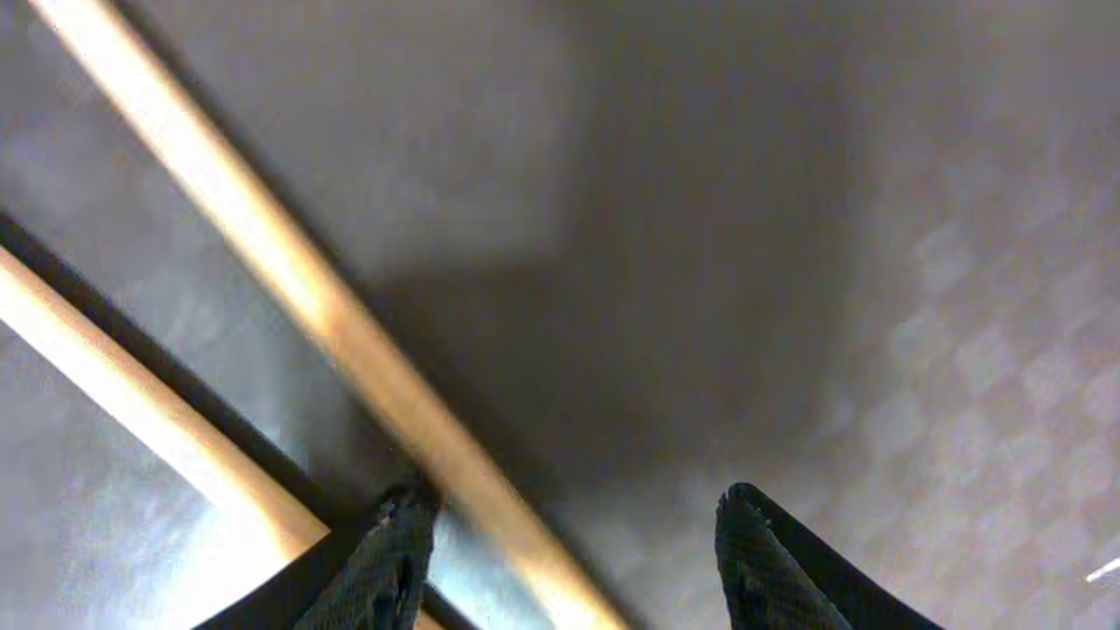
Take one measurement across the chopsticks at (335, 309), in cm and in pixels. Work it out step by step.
Real span ≈ 1.0 cm
Edge pixels: (306, 335), (354, 294)
Span in the image = √((354 - 306)² + (335 - 294)²) = 63 px
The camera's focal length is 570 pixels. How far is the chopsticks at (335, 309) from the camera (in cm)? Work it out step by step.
Depth = focal length × real span / span in the image = 570 × 1.0 / 63 = 9.0 cm
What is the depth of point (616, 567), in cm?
10.8
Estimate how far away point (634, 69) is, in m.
0.10
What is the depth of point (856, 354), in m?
0.11
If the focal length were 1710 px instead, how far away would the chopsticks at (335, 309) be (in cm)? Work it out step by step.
Depth = focal length × real span / span in the image = 1710 × 1.0 / 63 = 27.1 cm
